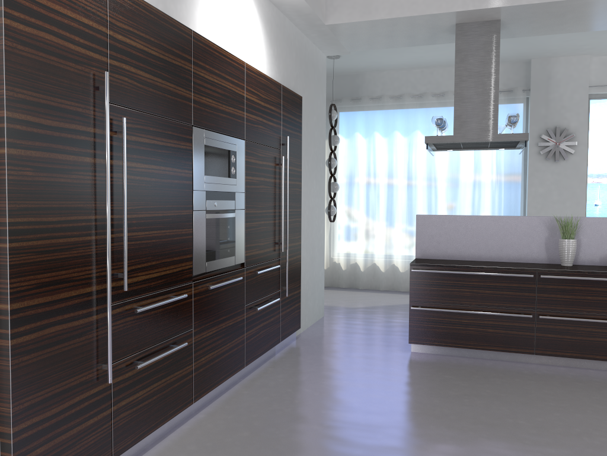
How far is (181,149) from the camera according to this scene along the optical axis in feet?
10.6

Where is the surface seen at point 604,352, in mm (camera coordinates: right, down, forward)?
(2556, 1058, 4457)

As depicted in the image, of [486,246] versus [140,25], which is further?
[486,246]

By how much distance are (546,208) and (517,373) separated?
3.92m

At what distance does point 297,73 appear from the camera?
542cm

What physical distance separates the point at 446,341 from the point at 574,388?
44.5 inches

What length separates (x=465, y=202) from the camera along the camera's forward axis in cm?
802

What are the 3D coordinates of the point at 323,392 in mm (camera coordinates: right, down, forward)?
(153, 1229, 3943)

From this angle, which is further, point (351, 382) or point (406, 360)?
point (406, 360)

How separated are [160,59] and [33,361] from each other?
5.72 feet

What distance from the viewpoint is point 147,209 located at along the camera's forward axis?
291cm

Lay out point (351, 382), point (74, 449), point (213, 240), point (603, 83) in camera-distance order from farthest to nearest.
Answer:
point (603, 83) > point (351, 382) > point (213, 240) > point (74, 449)

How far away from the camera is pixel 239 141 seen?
4.00m

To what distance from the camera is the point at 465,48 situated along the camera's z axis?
5.21 meters

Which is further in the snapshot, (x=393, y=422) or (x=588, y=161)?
(x=588, y=161)

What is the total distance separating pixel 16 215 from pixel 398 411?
2668 millimetres

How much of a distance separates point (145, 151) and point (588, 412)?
3.36 metres

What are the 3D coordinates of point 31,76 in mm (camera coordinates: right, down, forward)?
(-1104, -613, 2135)

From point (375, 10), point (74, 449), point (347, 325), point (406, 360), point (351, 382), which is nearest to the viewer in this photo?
point (74, 449)

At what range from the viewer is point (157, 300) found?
3.02 m

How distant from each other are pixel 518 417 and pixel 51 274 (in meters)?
3.00

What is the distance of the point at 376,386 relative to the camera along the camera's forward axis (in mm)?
4063

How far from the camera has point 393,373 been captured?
4392mm
